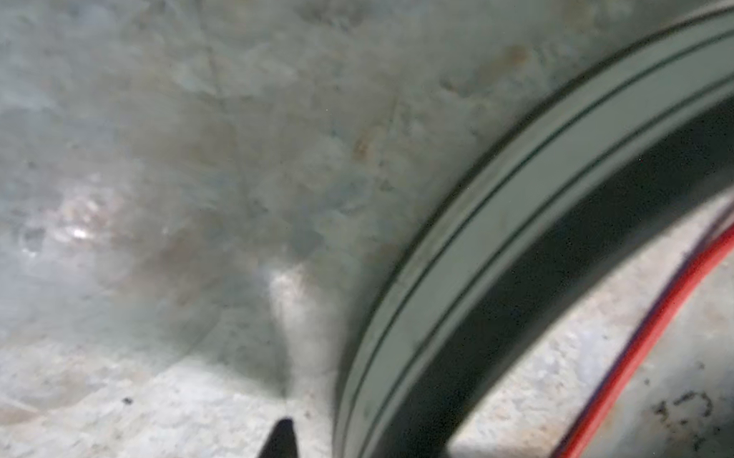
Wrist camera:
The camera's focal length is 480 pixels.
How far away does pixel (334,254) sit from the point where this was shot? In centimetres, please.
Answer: roughly 8.9 cm
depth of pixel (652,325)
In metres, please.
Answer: roughly 0.117 m
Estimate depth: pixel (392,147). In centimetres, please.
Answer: roughly 8.0 cm
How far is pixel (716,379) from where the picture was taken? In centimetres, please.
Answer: roughly 13.5 cm
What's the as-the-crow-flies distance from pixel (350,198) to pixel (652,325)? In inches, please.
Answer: roughly 3.2 in
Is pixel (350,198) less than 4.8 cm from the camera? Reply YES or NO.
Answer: NO
